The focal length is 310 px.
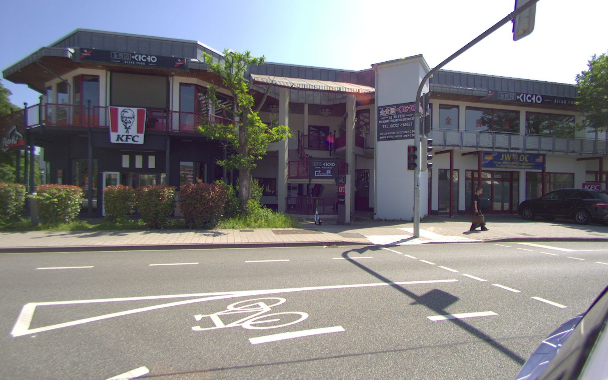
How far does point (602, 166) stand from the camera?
22.6 metres

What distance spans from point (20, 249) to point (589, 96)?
27603 mm

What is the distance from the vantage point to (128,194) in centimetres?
1095

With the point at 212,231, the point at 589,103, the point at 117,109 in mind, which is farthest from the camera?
the point at 589,103

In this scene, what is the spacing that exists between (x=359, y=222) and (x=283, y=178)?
485cm

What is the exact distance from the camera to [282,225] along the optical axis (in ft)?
38.8

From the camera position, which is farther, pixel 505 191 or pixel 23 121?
pixel 505 191

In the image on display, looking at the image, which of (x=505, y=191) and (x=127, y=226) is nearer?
(x=127, y=226)

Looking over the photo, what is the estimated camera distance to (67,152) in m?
15.7

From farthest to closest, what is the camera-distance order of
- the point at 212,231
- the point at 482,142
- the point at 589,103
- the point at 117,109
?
the point at 589,103 > the point at 482,142 > the point at 117,109 > the point at 212,231

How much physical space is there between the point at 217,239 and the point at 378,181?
973 cm

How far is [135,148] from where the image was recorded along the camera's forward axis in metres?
14.7

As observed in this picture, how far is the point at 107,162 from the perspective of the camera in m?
15.5

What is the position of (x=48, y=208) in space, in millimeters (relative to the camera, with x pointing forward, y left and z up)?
(10224, 8177, -702)

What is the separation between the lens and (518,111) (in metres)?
21.2

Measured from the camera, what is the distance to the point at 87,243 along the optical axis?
8082mm

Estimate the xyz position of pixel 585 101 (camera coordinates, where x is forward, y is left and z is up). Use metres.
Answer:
(19.80, -17.99, 5.17)

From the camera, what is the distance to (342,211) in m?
14.0

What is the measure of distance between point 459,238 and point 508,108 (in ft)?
48.9

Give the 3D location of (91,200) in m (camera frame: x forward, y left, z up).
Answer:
(15.34, 10.18, -0.66)

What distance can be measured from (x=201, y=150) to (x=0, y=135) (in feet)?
34.6

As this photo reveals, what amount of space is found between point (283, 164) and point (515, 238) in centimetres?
1090

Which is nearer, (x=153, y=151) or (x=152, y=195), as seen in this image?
(x=152, y=195)
